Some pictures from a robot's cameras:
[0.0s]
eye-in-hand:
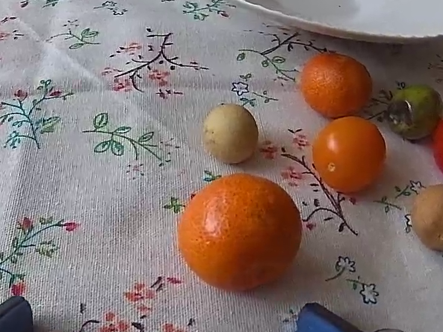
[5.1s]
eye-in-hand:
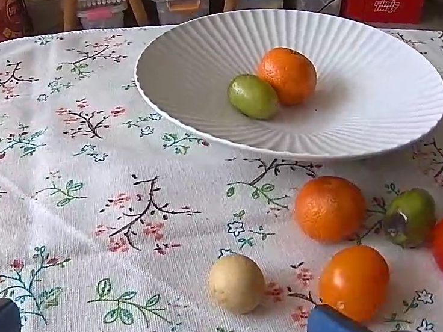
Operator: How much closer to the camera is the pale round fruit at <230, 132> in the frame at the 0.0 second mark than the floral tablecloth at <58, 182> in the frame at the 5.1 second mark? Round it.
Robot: 8 cm.
